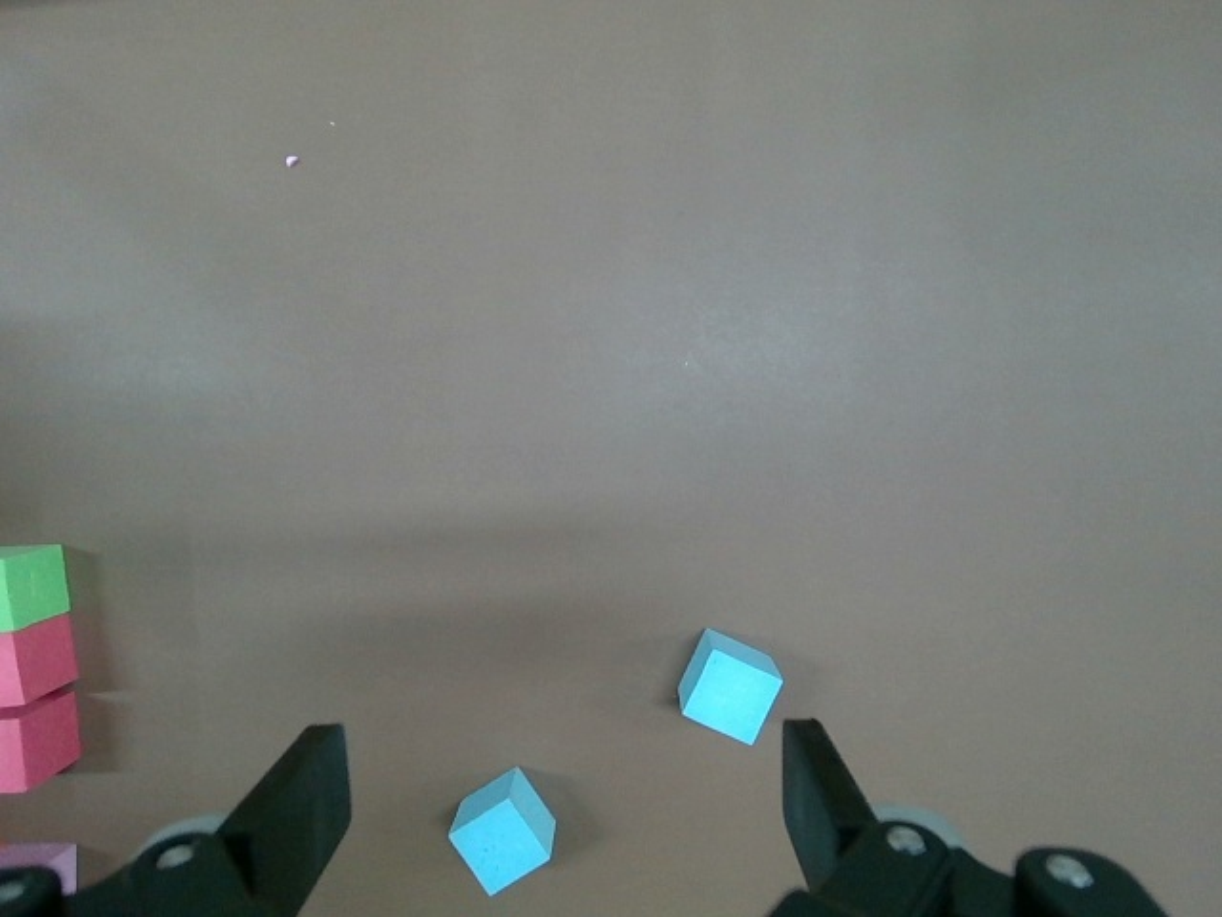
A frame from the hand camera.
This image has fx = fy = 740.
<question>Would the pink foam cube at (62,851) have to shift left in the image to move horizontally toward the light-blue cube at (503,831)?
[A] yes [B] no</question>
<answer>B</answer>
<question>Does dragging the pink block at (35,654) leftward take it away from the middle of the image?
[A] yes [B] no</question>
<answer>A</answer>
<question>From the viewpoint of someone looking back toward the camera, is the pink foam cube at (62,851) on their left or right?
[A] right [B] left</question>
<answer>A</answer>
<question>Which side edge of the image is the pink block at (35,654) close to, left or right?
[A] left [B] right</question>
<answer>A</answer>
